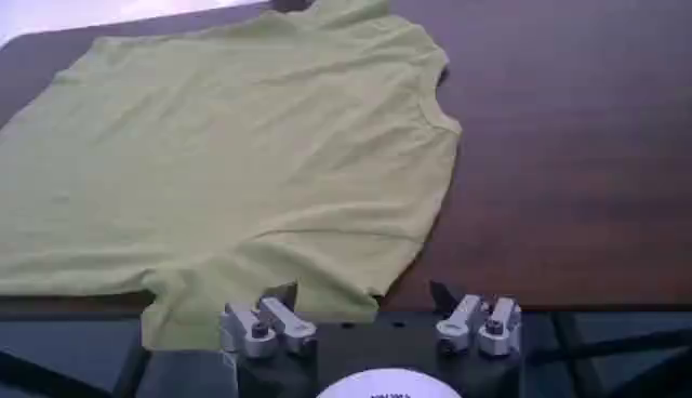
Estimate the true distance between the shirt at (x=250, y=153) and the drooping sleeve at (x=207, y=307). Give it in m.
Approx. 0.167 meters
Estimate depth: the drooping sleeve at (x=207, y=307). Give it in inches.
Approx. 9.8 inches
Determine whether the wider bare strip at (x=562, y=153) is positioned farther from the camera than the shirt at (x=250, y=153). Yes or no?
No
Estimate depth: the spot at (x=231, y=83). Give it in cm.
Approx. 46.0 centimeters
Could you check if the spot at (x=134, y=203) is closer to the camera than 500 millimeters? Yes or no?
Yes
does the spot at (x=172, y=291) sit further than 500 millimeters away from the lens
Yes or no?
No
